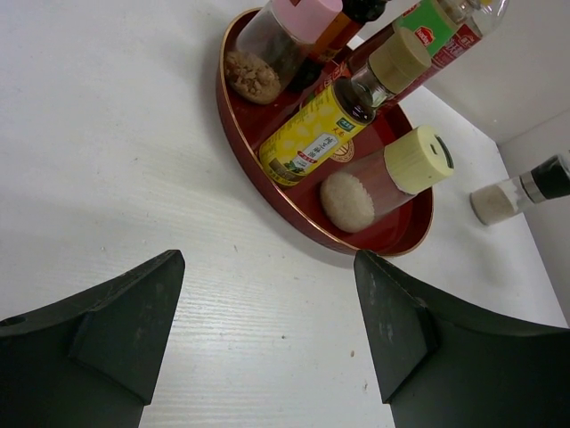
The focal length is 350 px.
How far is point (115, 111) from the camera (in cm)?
24.2
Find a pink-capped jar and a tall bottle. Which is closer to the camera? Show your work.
Pink-capped jar: at (268, 53), depth ≈ 29.1 cm
Tall bottle: at (327, 46), depth ≈ 33.1 cm
Comparison: 29.1 < 33.1
Closer: pink-capped jar
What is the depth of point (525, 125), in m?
0.78
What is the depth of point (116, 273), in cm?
20.1
